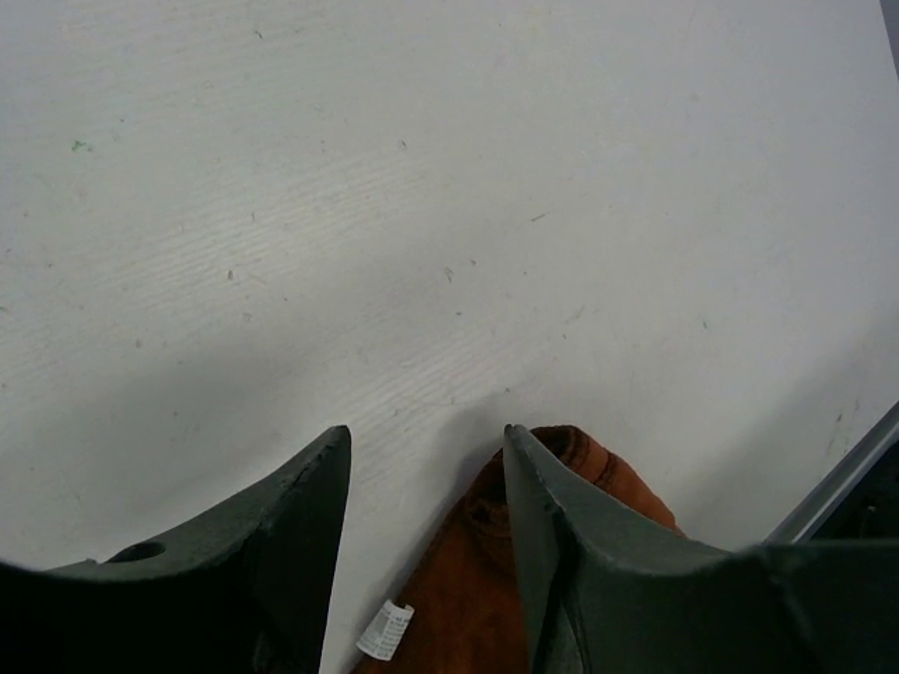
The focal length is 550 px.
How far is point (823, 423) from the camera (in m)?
0.414
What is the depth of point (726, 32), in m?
0.362
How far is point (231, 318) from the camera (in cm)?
22.7
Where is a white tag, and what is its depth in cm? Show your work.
Position in the image: (382, 638)
Endpoints: (372, 622), (402, 637)
Size in pixels = sqrt((402 - 372)^2 + (637 - 622)^2) = 34 px
Real size: about 1.6 cm
Distance = focal length * real size / size in pixels = 550 * 1.6 / 34 = 25.9 cm
